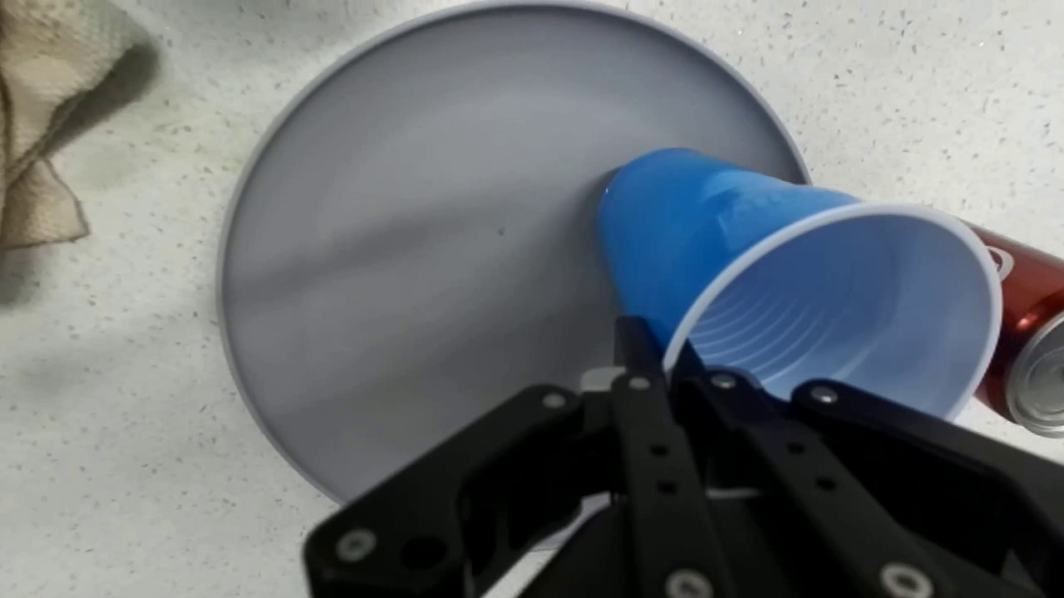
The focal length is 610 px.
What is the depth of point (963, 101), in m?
0.265
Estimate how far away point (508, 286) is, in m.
0.275
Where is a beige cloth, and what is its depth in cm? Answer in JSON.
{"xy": [68, 38], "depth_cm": 20.0}
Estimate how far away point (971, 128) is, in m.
0.270
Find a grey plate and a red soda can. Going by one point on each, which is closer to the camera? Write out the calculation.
Grey plate: pixel (416, 293), depth ≈ 27.2 cm
Red soda can: pixel (1021, 389), depth ≈ 20.2 cm
Depths: 20.2 < 27.2
Closer: red soda can
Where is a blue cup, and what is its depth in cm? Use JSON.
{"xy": [815, 283], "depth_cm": 20.3}
